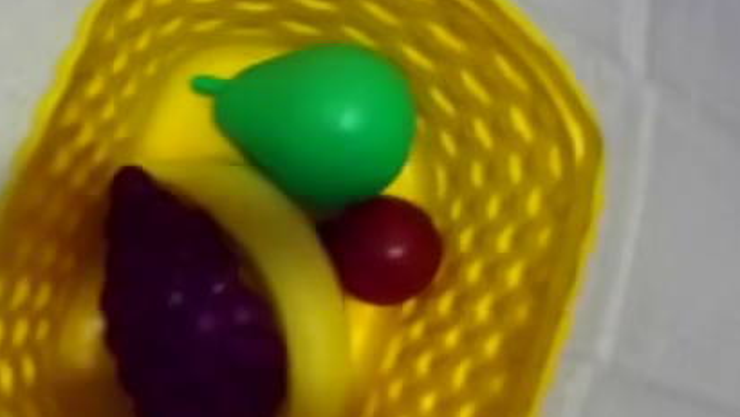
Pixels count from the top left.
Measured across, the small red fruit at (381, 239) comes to 4.2 centimeters.
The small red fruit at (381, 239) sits 26.9 centimeters from the camera.
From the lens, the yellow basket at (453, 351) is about 26.5 centimeters away.
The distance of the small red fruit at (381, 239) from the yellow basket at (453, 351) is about 5.2 centimeters.
